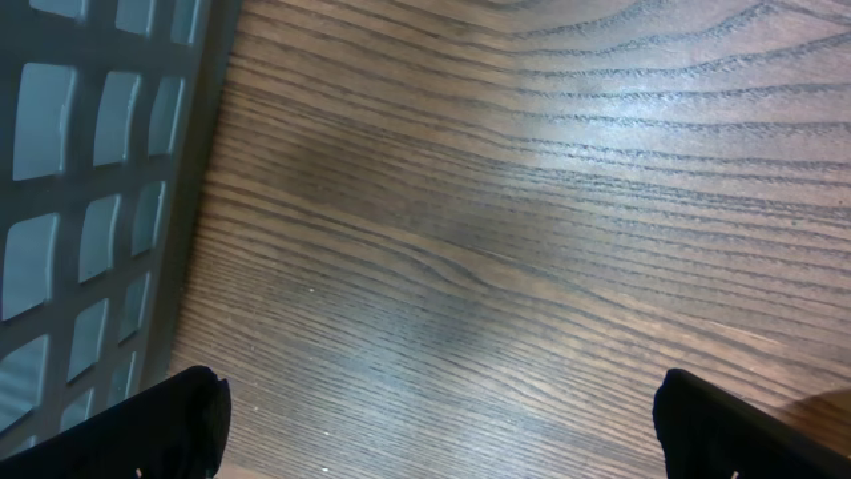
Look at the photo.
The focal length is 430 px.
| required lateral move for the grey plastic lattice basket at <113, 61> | Left |
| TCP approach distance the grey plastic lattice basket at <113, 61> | 4.5 centimeters |
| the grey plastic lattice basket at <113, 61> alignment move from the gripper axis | 7.7 centimeters to the left, then 6.5 centimeters up |
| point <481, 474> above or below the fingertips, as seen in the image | Below |
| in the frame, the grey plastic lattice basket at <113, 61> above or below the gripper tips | Above |
